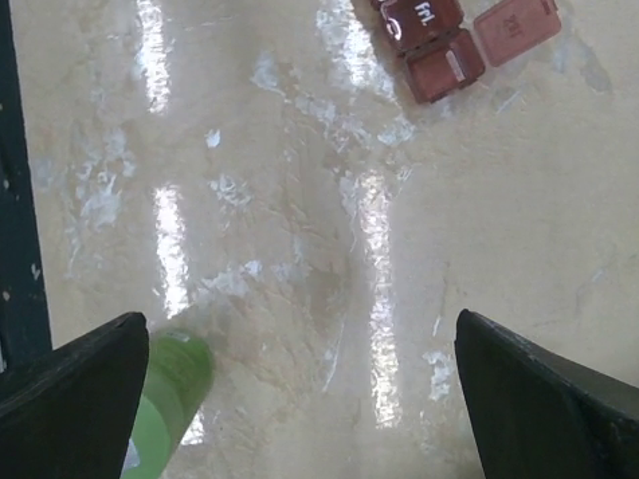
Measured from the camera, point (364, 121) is 0.305 m away.
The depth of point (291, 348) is 0.307 m.
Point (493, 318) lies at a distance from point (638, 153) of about 0.127 m.
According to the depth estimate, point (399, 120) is 0.305 m from the camera.
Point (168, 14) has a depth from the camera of 0.300 m.
